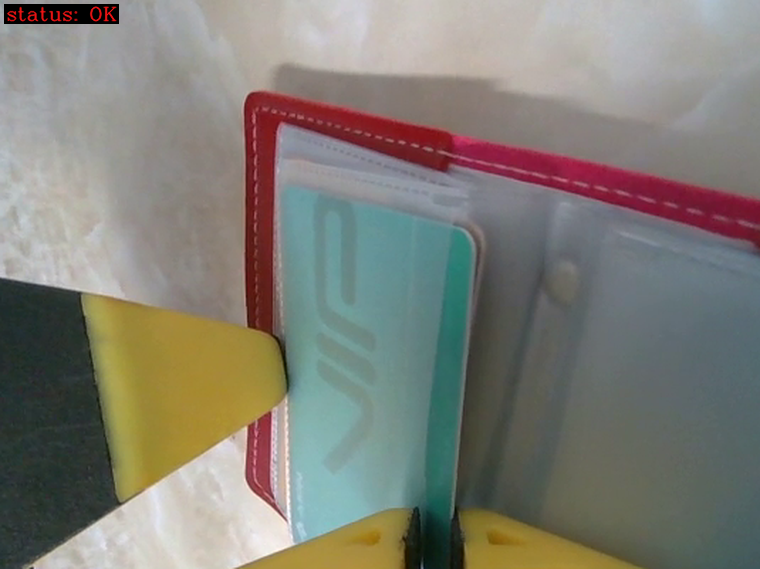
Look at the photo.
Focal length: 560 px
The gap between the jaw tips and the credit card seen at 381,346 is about 3.3 cm.
